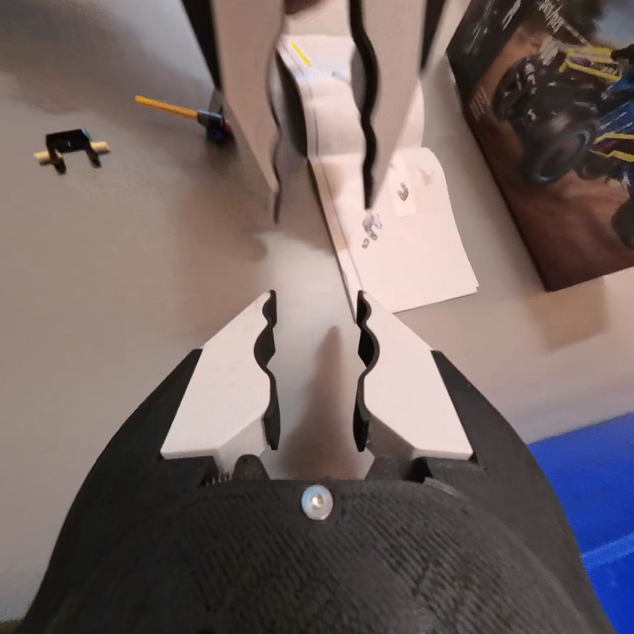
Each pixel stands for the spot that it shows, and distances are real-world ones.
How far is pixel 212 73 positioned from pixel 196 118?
3.68 inches

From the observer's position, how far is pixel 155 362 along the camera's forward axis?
0.522 feet

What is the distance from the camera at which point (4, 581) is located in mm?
125

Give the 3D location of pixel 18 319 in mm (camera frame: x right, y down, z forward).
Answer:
(-169, 1, 151)

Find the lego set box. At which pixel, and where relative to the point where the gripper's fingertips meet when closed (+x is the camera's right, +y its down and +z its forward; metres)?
(555, 137), offset (0.170, -0.114, 0.037)

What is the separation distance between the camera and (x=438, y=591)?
40 millimetres

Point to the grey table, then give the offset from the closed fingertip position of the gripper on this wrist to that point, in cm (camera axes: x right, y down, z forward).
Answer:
(103, 274), offset (-13.2, -1.2, 1.2)

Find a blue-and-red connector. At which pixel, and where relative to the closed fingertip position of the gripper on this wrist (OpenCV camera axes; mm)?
[187, 115], offset (-88, -122, 28)

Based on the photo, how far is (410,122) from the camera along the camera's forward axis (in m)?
0.225

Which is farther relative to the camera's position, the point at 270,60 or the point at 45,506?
the point at 45,506

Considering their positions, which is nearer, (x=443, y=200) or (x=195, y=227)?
(x=195, y=227)

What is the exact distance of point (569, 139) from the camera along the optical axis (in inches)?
7.22

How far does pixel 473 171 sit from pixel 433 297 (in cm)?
13.2

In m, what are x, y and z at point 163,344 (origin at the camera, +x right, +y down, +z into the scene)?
(-0.094, 0.017, 0.162)

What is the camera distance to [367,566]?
0.138 feet

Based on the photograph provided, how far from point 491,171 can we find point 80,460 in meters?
0.369

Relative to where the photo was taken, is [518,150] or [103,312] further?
[518,150]

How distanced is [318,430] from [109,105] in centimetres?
26.9

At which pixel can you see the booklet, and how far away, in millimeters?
[405, 240], 209 millimeters

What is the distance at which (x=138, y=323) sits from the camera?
0.531 feet

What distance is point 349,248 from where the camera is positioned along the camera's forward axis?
199 millimetres
